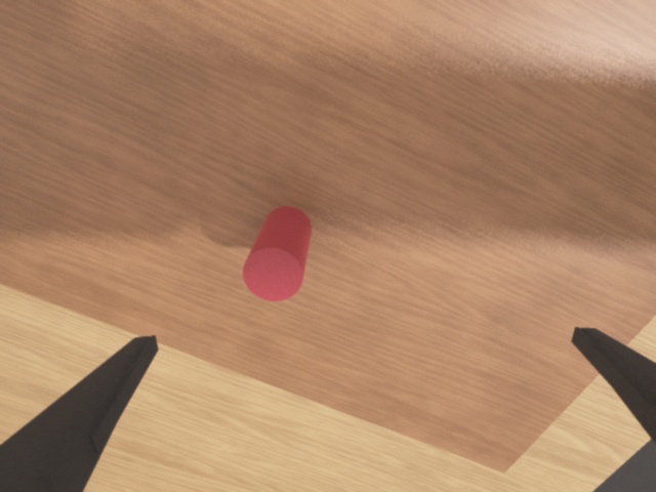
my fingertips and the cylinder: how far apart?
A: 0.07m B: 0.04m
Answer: A
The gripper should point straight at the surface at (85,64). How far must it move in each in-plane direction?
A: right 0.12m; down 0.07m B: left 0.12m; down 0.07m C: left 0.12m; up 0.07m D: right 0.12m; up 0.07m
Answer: C
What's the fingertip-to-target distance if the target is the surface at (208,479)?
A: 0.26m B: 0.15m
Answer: A
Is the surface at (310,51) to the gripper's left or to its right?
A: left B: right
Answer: A
